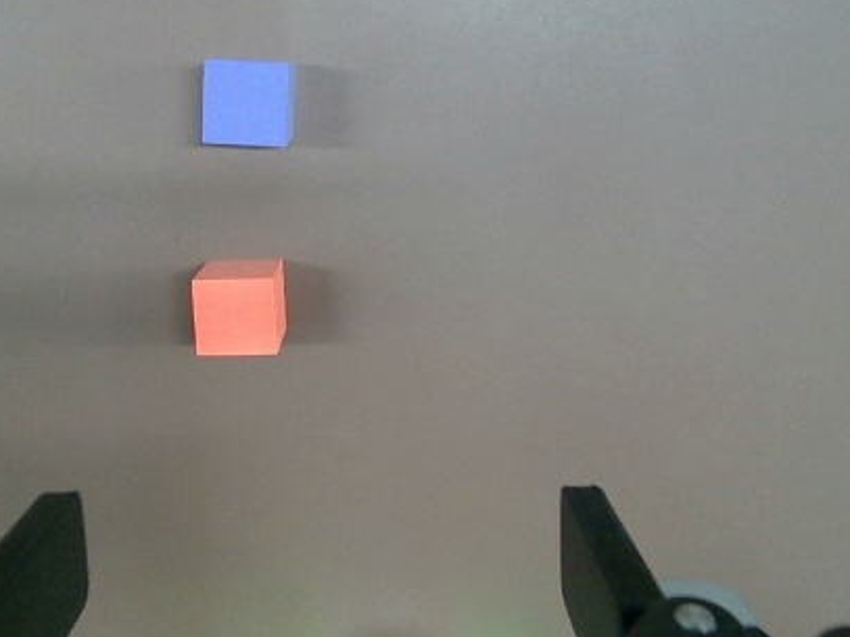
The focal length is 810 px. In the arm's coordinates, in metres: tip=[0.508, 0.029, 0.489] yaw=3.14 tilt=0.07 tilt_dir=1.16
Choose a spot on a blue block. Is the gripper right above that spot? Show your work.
Blue block: at (249, 95)
Going straight down, the gripper lands at: (373, 174)
Error right in the image ~ -0.086 m
Error up in the image ~ 0.067 m
Image right, in the arm's axes = (cos(yaw), sin(yaw)) = (cos(3.14), sin(3.14)) = (-1.000, 0.002)
Image up, in the arm's axes = (-sin(yaw), cos(yaw)) = (-0.002, -1.000)
Move = error right * image right + error up * image up = -0.086 * (-1.000, 0.002) + 0.067 * (-0.002, -1.000) = (0.086, -0.067) m
Target = tip + move = (0.508, 0.029) + (0.086, -0.067) = (0.594, -0.038) m
Length of the move = sqrt(0.086**2 + (-0.067)**2) = 0.109 m
Lined up (within 0.02 m)? 0.109 >= 0.02, so no
